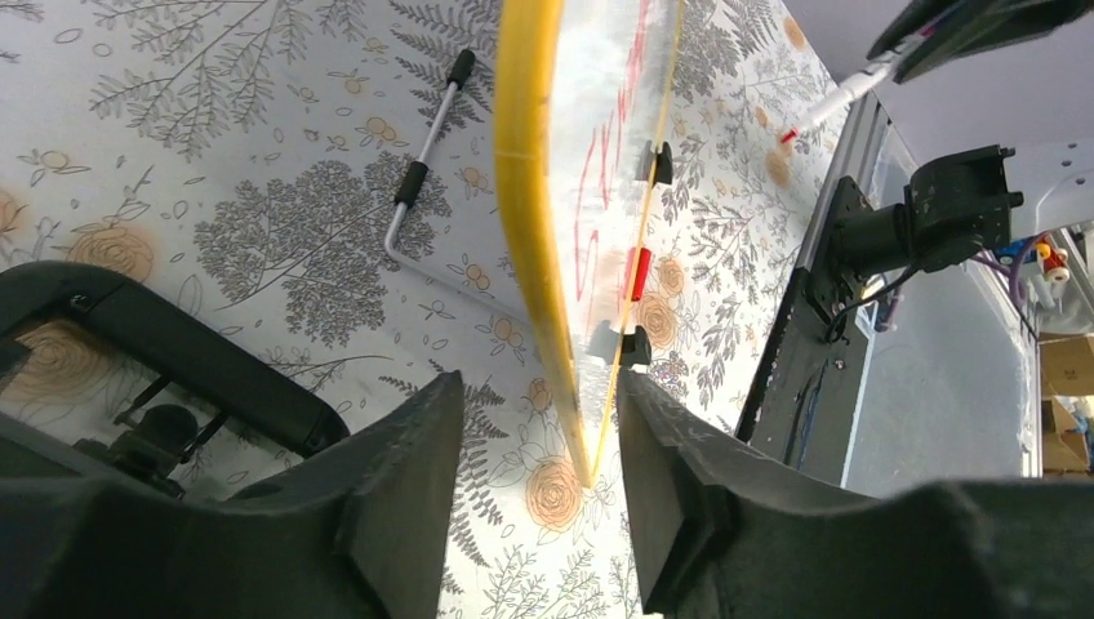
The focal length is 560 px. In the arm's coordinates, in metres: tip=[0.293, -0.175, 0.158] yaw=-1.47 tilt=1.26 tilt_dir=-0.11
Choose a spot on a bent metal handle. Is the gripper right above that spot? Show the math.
Bent metal handle: at (81, 293)
Where the gripper would land: (541, 385)
Offset right in the image ≈ -0.117 m
Offset up in the image ≈ 0.039 m
Image right, in the arm's axes = (cos(yaw), sin(yaw)) = (cos(-1.47), sin(-1.47)) = (0.101, -0.995)
Image up, in the arm's axes = (-sin(yaw), cos(yaw)) = (0.995, 0.101)
Move = offset right × image right + offset up × image up = -0.117 × (0.101, -0.995) + 0.039 × (0.995, 0.101) = (0.027, 0.120) m
Goal = tip + move = (0.293, -0.175) + (0.027, 0.120) = (0.320, -0.055) m
Length of the move = √(0.027² + 0.120²) = 0.123 m
Lined up (within 0.02 m)? 0.123 ≥ 0.02, so no
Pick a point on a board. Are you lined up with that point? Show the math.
Board: at (552, 48)
Where the gripper would land: (541, 385)
Offset right in the image ≈ -0.053 m
Offset up in the image ≈ 0.017 m
Image right, in the arm's axes = (cos(yaw), sin(yaw)) = (cos(-1.47), sin(-1.47)) = (0.101, -0.995)
Image up, in the arm's axes = (-sin(yaw), cos(yaw)) = (0.995, 0.101)
Move = offset right × image right + offset up × image up = -0.053 × (0.101, -0.995) + 0.017 × (0.995, 0.101) = (0.012, 0.054) m
Goal = tip + move = (0.293, -0.175) + (0.012, 0.054) = (0.305, -0.121) m
Length of the move = √(0.012² + 0.054²) = 0.055 m
Lined up (within 0.02 m)? 0.055 ≥ 0.02, so no
